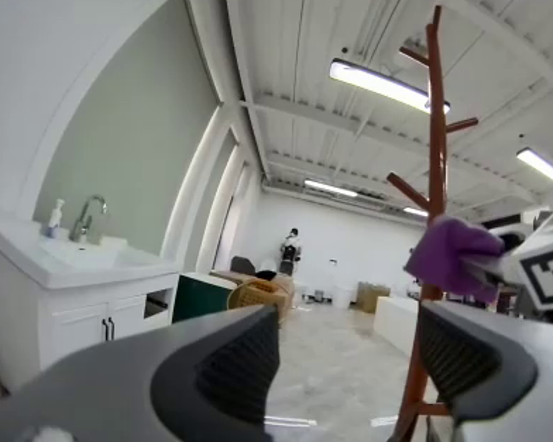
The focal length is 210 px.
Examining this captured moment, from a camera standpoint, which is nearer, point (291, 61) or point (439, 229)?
point (439, 229)

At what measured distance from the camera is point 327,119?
247.1 centimetres

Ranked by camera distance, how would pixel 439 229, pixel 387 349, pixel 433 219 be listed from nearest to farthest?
pixel 439 229 → pixel 433 219 → pixel 387 349

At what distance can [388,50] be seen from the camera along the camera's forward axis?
1.333m

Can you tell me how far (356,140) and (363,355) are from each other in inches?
104.22

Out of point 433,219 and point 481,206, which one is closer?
point 433,219

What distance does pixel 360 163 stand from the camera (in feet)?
11.422

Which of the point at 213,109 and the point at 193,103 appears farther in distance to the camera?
the point at 213,109

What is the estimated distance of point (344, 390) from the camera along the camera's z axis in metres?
1.410

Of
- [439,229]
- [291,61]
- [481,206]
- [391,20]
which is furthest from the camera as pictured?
[481,206]

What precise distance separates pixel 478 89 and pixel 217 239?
150.77 inches

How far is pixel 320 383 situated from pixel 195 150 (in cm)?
256.1

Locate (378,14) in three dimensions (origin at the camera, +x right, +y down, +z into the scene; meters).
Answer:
(0.653, -1.612, 1.075)

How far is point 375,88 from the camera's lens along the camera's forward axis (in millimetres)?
1460

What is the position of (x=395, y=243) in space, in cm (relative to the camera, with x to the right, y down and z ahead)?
(279.5, 59.6, 450.5)

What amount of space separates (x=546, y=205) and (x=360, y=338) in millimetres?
4301

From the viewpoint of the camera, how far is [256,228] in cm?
489.0

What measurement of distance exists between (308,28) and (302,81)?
67.3 cm

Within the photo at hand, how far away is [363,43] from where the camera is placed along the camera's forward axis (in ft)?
4.523

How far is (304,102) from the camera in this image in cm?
246.5

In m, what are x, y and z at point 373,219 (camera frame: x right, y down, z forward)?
(2.239, -0.010, 4.616)

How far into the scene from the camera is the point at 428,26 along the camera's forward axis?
0.335 meters

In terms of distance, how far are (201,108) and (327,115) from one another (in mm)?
1504
